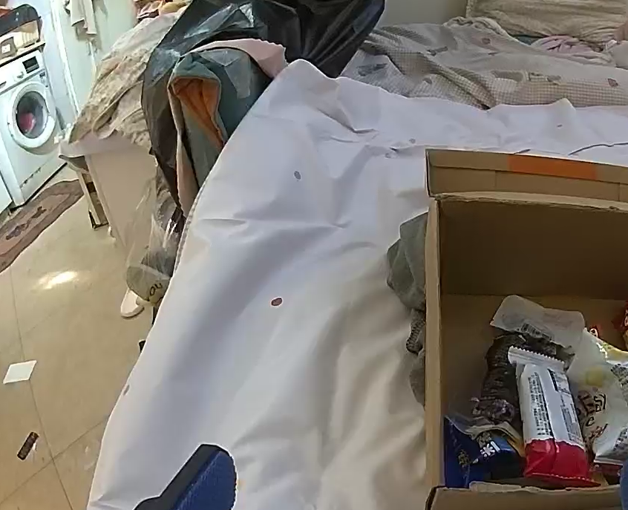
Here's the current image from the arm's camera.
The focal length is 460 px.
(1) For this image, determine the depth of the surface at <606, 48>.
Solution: 38.1 inches.
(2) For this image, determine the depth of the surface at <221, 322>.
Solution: 14.9 inches.
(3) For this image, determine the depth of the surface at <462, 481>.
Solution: 8.3 inches.
